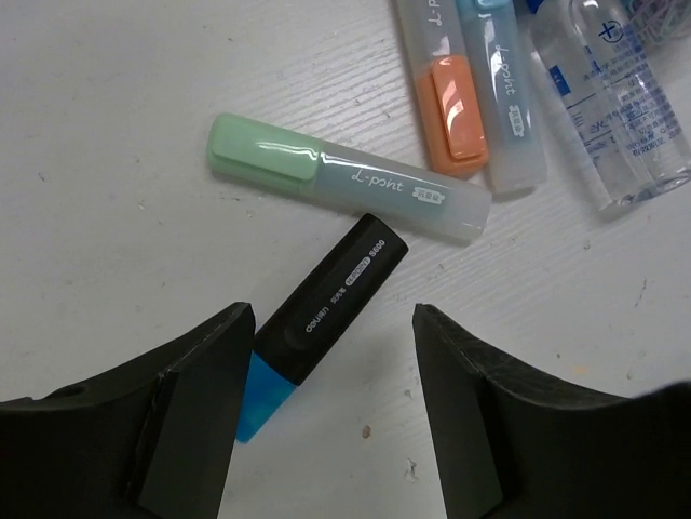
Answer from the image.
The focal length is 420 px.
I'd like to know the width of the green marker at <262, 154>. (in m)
0.022
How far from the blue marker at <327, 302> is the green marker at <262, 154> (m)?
0.063
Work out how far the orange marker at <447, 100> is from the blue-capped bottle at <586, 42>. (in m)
0.058
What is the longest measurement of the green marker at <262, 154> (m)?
0.116
